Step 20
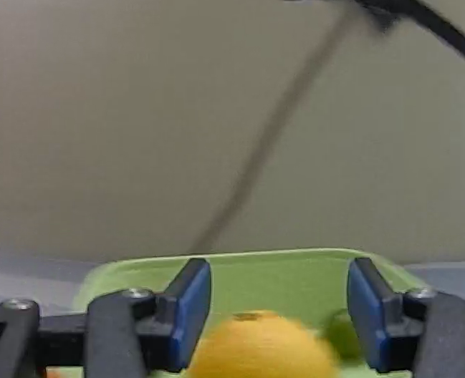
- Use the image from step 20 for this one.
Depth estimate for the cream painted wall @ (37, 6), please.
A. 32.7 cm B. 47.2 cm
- B.
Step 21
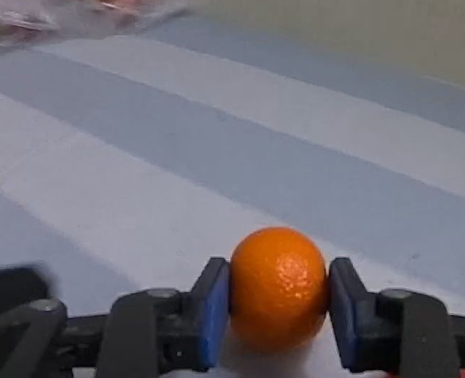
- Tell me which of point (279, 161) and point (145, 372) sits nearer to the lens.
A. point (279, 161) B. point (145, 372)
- B.
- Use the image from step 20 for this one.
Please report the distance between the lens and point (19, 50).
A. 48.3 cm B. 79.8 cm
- A.
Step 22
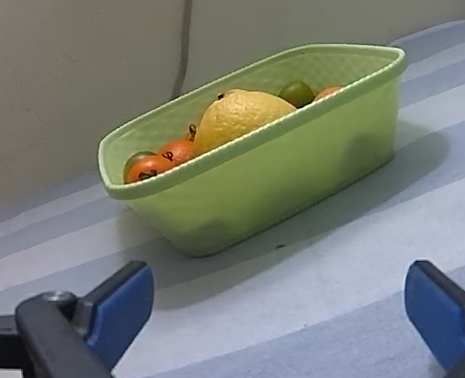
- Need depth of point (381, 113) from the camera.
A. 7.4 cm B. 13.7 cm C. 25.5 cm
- C.
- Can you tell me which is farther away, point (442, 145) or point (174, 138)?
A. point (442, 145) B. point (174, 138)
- B.
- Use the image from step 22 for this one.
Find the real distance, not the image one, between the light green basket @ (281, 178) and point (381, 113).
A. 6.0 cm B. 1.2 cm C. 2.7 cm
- A.
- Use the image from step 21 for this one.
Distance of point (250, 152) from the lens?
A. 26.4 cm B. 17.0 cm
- A.
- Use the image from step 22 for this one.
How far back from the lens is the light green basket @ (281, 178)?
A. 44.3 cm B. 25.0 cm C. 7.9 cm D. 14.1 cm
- B.
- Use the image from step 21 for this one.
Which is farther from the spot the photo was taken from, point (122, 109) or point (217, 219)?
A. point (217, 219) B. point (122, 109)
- B.
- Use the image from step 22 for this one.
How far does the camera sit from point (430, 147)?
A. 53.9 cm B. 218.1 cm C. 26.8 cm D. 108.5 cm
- C.
